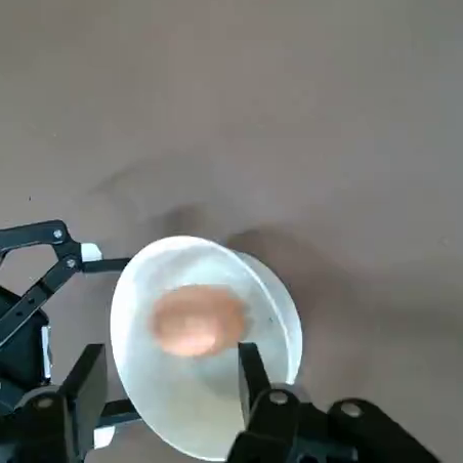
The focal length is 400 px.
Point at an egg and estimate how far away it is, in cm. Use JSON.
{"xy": [195, 321], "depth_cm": 21.5}
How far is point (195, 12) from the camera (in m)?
0.261
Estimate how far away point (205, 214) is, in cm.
25.8
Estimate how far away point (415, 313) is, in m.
0.185
